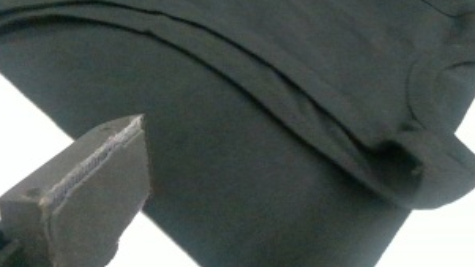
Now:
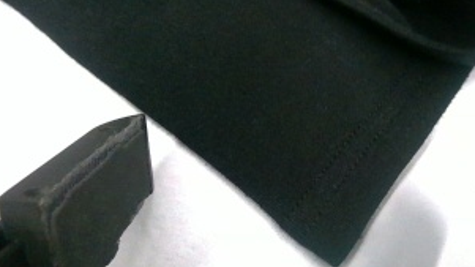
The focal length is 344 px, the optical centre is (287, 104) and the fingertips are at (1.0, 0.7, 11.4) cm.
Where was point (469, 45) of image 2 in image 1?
[407, 194]
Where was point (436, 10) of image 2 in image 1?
[388, 157]
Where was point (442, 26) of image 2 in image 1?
[393, 169]
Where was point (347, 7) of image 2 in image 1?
[322, 153]
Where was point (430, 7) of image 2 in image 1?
[385, 155]
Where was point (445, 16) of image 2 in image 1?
[395, 162]
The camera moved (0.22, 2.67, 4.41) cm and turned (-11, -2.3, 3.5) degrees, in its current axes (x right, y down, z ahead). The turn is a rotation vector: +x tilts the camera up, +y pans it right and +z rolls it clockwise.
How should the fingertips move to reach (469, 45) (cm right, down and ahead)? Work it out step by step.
Same point in image 1: (407, 194)
Lens distortion: small
Corrected for the turn = (407, 194) rotated by (11, 2.3, -3.5) degrees = (422, 119)
Disparity in y = 119 - 45 = 74 px
Pixels from centre = 119 - 104 = 15 px
Depth = (focal length · move down - pixels from centre · move ahead) / disparity = (344 · 2.67 - 15 · 4.41) / 74 = (918.48 - 66.15) / 74 = 852.33 / 74 = 11.5 cm
Right of the camera = (x - centre x) · depth / focal length = (469 - 287) · 11.5 / 344 = 6.1 cm
Down from the camera = (y - centre y) · depth / focal length = (45 - 104) · 11.5 / 344 = -2.0 cm
From the fingertips = (right, down, depth) - fingertips = (6.1, -2.0, 11.5) - (1.0, 0.7, 11.4) = (5.1, -2.7, 0.1) cm
If I closed now, would that point be between the fingertips? no
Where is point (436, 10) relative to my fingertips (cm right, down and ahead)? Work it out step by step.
Same point in image 1: (388, 157)
Lens distortion: small
Corrected for the turn = (388, 157) rotated by (11, 2.3, -3.5) degrees = (403, 84)
Disparity in y = 84 - 10 = 74 px
Pixels from centre = 84 - 104 = -20 px
Depth = (focal length · move down - pixels from centre · move ahead) / disparity = (344 · 2.67 - (-20) · 4.41) / 74 = (918.48 - (-88.2)) / 74 = 1006.68 / 74 = 13.6 cm
Right of the camera = (x - centre x) · depth / focal length = (436 - 287) · 13.6 / 344 = 5.9 cm
Down from the camera = (y - centre y) · depth / focal length = (10 - 104) · 13.6 / 344 = -3.7 cm
From the fingertips = (right, down, depth) - fingertips = (5.9, -3.7, 13.6) - (1.0, 0.7, 11.4) = (4.9, -4.4, 2.2) cm
If I closed now, would that point be between the fingertips? no
